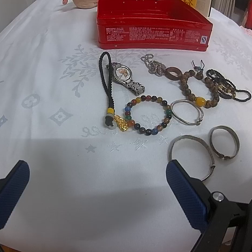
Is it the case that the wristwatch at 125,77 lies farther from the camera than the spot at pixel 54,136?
Yep
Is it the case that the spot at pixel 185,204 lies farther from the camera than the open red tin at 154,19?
Nope
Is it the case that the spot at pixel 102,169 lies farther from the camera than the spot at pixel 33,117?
Nope
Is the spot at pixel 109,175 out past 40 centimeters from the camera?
Nope
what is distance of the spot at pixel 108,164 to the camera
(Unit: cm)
18.1 centimeters.
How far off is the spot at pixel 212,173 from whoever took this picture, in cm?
That's 17.6 centimeters.
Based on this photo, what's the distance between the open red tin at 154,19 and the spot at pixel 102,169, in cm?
roughly 26.8 centimeters
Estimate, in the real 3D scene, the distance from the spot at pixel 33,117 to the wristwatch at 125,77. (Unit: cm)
About 15.2 centimeters.
